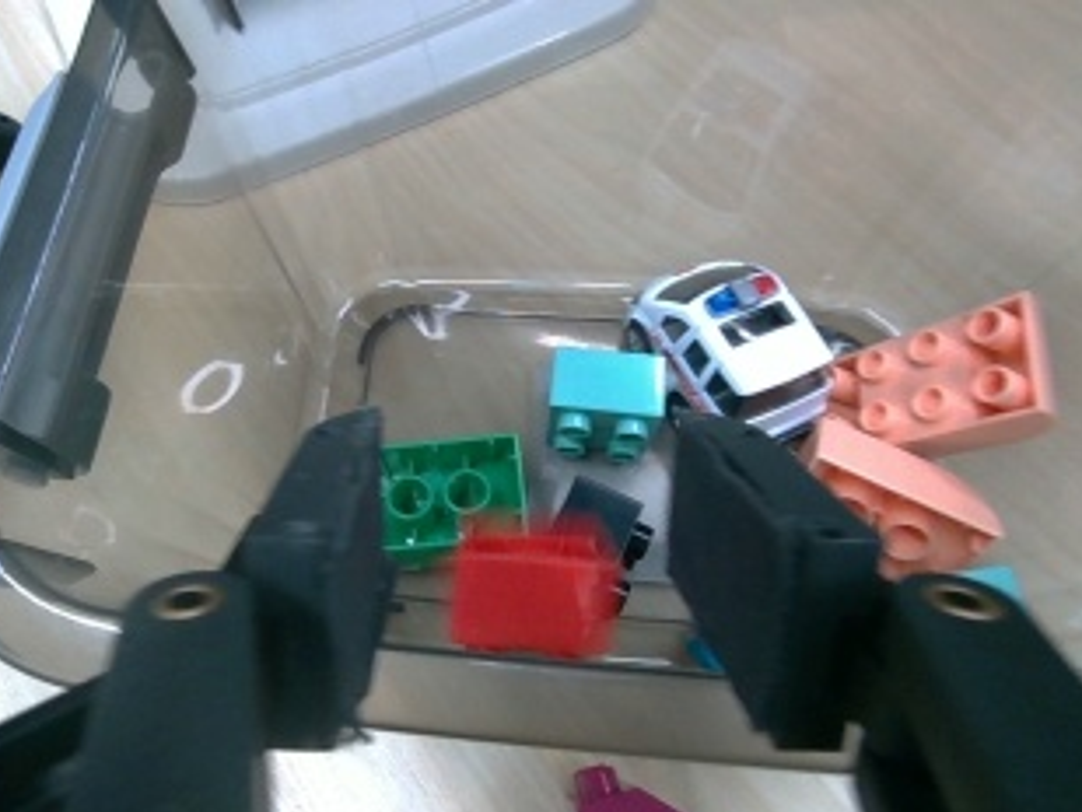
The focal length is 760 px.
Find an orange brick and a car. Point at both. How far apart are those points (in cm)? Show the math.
Orange brick: pixel (943, 390), depth ~ 19.7 cm
Car: pixel (716, 316), depth ~ 21.1 cm
Difference across the image ~ 5.9 cm
Depth difference = 21.1 - 19.7 = 1.4 cm
Straight-line distance = sqrt(difference across the image**2 + depth difference**2) = sqrt(5.9**2 + 1.4**2) = 6.1 cm
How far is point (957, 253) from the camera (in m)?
0.228
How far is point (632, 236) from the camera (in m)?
0.273
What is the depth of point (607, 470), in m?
0.237
